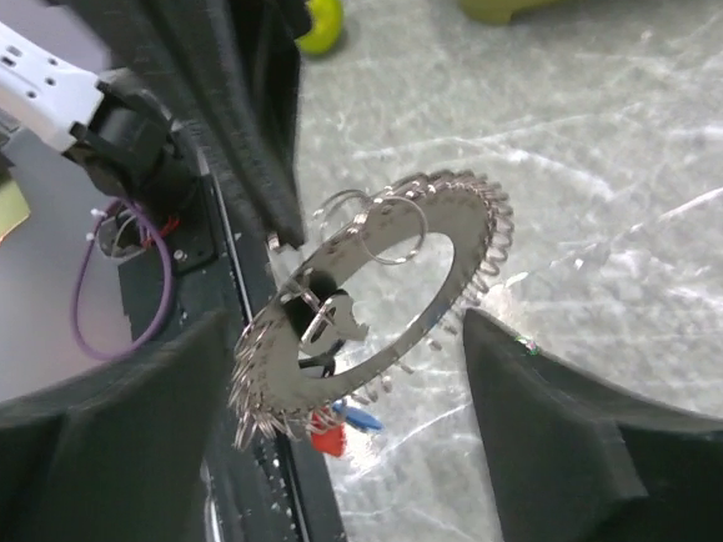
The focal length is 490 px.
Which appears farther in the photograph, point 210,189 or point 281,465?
point 210,189

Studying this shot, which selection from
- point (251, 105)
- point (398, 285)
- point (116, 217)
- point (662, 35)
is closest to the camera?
point (251, 105)

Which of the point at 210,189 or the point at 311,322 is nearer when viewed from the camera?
the point at 311,322

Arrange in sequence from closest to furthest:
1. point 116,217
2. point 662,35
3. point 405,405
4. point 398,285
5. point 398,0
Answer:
1. point 405,405
2. point 398,285
3. point 662,35
4. point 116,217
5. point 398,0

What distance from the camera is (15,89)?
1.241ft

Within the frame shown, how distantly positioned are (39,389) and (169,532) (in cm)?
49.5

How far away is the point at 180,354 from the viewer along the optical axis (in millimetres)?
110

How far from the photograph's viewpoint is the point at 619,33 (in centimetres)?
48.7

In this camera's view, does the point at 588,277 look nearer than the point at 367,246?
No

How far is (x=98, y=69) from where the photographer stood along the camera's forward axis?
70.2 cm

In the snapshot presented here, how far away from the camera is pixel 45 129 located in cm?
40.2

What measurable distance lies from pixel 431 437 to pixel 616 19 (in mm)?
454

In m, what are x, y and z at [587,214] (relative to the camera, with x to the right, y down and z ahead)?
(0.195, -0.049, 0.421)

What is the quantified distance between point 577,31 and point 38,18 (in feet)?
2.168

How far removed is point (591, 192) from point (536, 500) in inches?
15.60

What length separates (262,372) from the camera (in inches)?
6.94

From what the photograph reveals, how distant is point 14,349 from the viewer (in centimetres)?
53.2

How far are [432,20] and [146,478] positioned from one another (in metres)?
0.589

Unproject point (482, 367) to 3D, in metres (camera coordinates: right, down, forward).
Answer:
(0.031, 0.025, 0.125)

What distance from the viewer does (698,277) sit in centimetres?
37.6

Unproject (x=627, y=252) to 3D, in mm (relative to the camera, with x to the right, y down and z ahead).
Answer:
(217, -15, 399)

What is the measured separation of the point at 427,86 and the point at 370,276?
0.227m

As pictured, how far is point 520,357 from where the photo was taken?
101 millimetres
